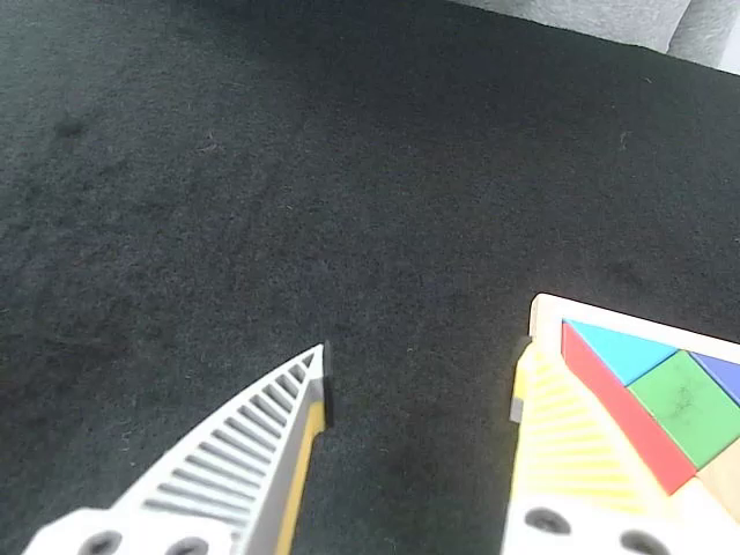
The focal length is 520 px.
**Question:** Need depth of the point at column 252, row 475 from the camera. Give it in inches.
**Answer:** 3.6 inches.

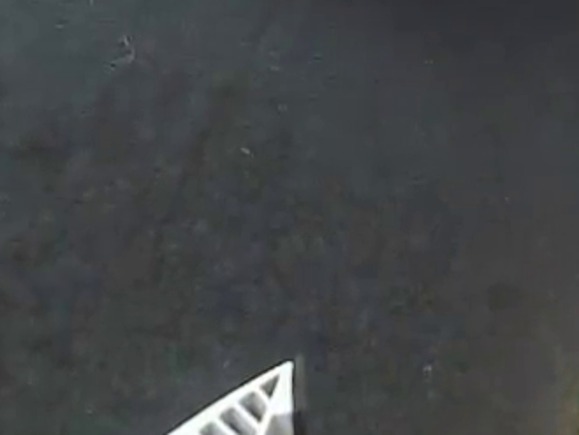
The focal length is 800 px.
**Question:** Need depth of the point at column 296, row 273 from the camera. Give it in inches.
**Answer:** 8.6 inches.

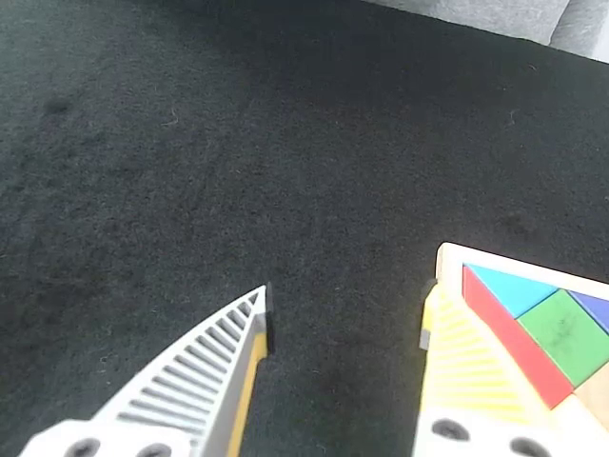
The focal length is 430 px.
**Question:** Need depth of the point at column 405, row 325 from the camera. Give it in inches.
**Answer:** 7.9 inches.

